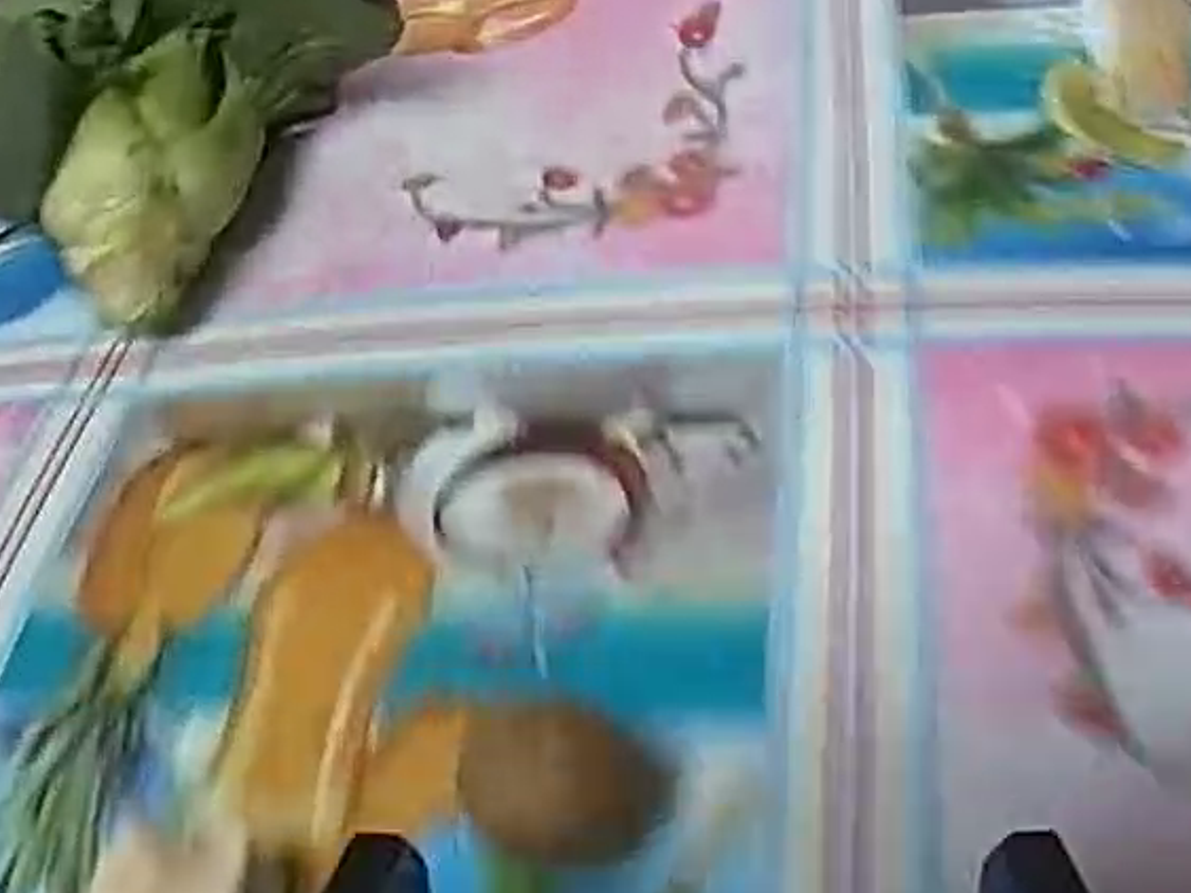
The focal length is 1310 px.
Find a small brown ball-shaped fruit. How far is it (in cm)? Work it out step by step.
Position in the image: (563, 784)
Endpoints: (457, 781), (671, 781)
Size in pixels = 671 − 457 = 214 px
Physical size ≈ 2.8 cm
Distance = focal length × physical size ÷ size in pixels = 1310 × 2.8 ÷ 214 = 17.1 cm
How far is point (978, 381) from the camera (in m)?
0.203
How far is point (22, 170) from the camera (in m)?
0.232
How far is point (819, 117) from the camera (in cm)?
25.9
